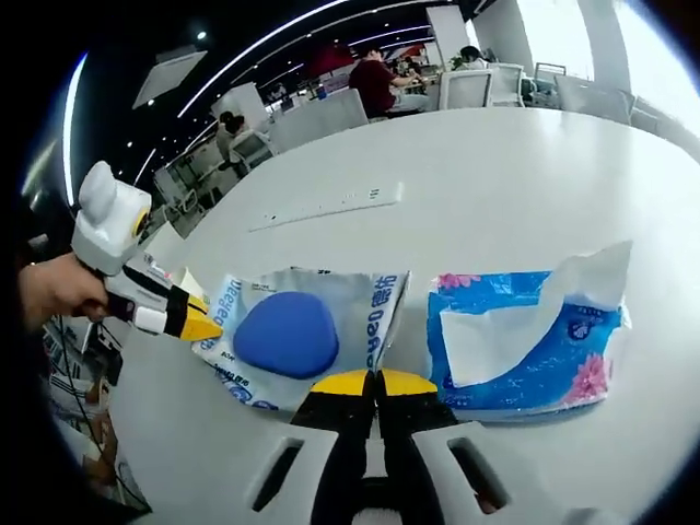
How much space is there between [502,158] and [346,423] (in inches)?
16.84

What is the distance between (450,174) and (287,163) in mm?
624

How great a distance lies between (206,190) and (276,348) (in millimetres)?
4939

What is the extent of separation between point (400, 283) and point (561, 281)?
100 mm

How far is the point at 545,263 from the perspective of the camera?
0.173 m

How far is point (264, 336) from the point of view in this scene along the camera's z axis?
7.33 inches

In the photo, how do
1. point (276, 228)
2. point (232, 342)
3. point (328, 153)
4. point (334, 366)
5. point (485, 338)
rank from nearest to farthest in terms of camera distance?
point (485, 338) < point (334, 366) < point (232, 342) < point (276, 228) < point (328, 153)

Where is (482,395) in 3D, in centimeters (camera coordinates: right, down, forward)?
(6.4, 7.3, 10.5)

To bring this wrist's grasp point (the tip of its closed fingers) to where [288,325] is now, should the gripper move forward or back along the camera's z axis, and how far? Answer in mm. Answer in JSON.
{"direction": "forward", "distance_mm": 58}

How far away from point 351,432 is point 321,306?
0.132m

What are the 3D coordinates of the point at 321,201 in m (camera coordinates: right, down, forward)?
(-0.086, -0.113, 0.385)

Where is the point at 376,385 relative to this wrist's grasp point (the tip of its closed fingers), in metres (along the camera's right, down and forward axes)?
(-0.008, 0.005, -0.022)

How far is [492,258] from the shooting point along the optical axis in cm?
19.7

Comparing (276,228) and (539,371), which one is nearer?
(539,371)

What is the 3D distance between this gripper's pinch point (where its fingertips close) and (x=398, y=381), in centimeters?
3.5

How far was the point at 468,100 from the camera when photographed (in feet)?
2.979

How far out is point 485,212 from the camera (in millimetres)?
243

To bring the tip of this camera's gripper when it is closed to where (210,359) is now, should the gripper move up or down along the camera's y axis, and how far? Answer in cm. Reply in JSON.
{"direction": "down", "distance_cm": 3.7}

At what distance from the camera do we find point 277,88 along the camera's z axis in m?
2.546

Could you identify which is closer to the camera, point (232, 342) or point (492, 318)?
point (492, 318)

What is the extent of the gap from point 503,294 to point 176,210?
16.599ft

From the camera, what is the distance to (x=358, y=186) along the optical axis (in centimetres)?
38.1

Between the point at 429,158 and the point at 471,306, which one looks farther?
the point at 429,158

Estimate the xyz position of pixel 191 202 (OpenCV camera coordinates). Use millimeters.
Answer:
(-3517, -1250, 3408)

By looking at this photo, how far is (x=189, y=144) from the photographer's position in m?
3.351

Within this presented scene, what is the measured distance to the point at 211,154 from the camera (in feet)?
11.245

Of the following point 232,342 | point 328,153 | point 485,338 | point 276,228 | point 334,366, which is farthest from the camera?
point 328,153
